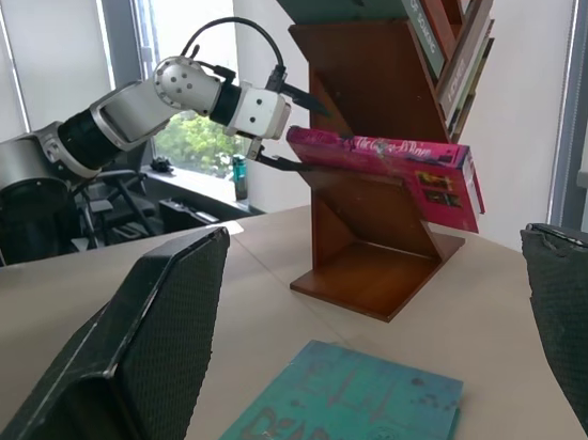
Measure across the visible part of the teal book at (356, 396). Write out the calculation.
Real span: about 17.4 cm
Edges: (260, 396), (461, 396)
Span in pixels = 461 - 260 = 201 px
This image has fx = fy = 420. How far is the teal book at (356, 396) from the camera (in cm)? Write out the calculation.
Distance from the camera = focal length * real span / span in pixels = 420 * 17.4 / 201 = 36.4 cm
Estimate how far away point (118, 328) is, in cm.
6.2
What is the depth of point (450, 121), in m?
0.579
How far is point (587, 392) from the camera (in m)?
0.073
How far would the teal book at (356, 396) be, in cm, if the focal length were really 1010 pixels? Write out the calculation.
Distance from the camera = focal length * real span / span in pixels = 1010 * 17.4 / 201 = 87.4 cm
